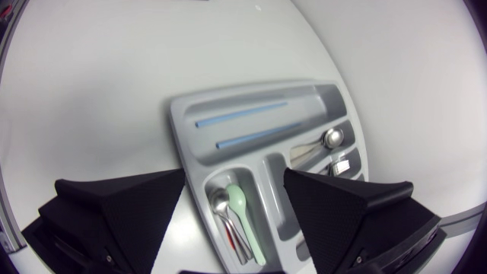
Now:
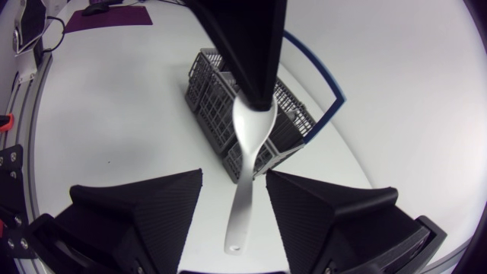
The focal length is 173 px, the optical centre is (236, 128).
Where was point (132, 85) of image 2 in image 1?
out of view
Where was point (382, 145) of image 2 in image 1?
[362, 45]
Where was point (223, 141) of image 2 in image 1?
out of view
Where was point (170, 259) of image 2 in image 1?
on the gripper
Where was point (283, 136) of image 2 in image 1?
out of view
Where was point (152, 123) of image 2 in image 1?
out of view
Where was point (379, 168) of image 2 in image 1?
[359, 72]
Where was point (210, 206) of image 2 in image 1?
[119, 16]
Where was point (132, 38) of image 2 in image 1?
out of view
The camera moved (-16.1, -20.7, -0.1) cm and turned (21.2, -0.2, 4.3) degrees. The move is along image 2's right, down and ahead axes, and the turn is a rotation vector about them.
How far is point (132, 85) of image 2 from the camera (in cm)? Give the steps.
Match in image 1: out of view, so can't triangulate
Estimated depth ≈ 30.4 cm
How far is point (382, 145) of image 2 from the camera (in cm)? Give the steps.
Match in image 1: (362, 45)
Lens distortion: too large to triangulate
Estimated depth ≈ 49.5 cm
